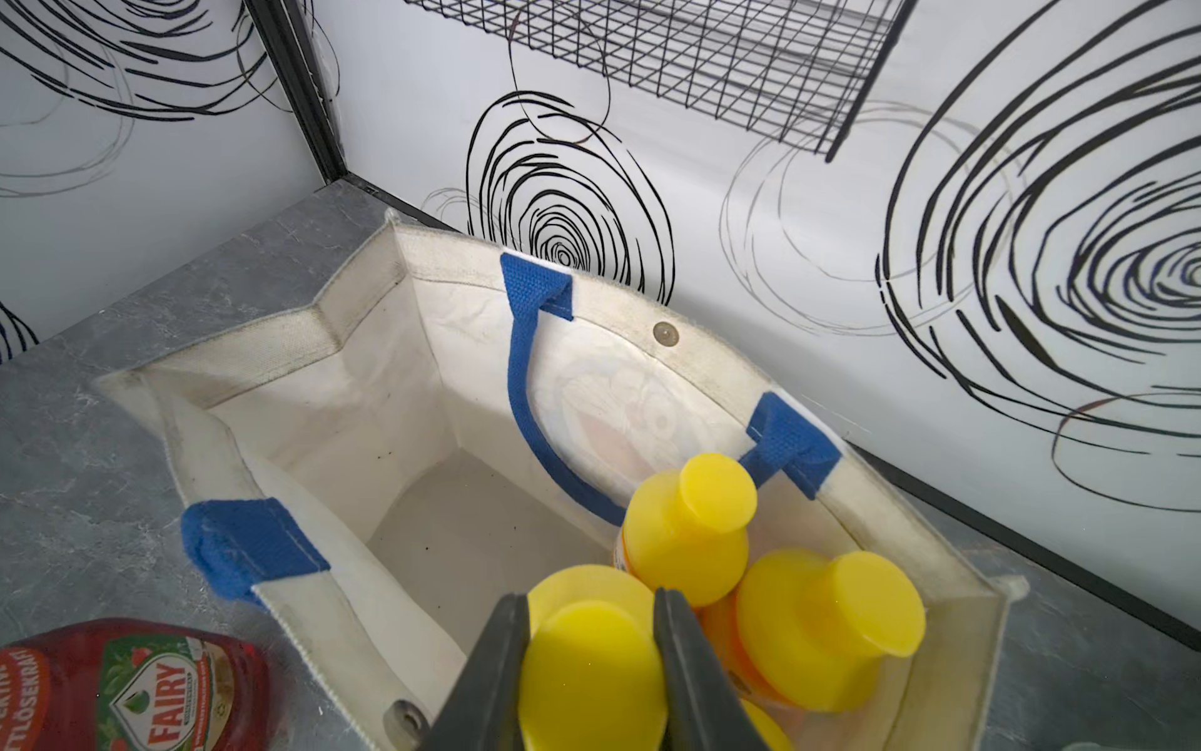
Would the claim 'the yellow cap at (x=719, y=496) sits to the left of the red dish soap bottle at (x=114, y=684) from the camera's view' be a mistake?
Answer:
Yes
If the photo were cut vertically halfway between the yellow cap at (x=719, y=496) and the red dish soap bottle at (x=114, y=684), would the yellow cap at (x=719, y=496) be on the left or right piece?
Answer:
Right
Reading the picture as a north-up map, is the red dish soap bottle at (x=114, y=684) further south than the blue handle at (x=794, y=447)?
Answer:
Yes
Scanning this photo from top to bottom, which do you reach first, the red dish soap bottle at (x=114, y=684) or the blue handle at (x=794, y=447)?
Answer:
The blue handle
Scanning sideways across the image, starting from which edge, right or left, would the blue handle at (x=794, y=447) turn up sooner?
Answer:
Right
